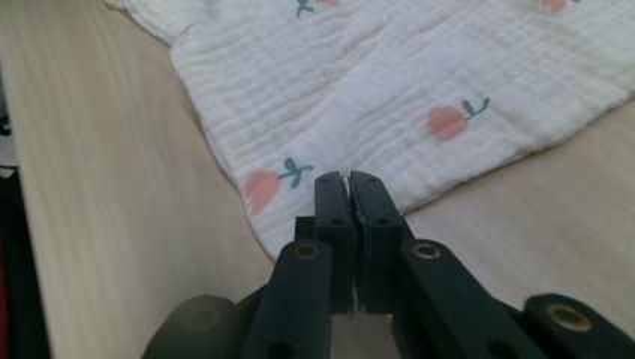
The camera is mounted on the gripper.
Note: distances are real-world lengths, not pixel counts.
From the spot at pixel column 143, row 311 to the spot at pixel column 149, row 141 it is 7.2 cm.
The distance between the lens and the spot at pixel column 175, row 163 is 13.5 cm.
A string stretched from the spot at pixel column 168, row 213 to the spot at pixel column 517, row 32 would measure 16.6 cm.
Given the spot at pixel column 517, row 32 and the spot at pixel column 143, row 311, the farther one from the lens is the spot at pixel column 517, row 32.
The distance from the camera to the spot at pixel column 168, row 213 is 12.4 cm.
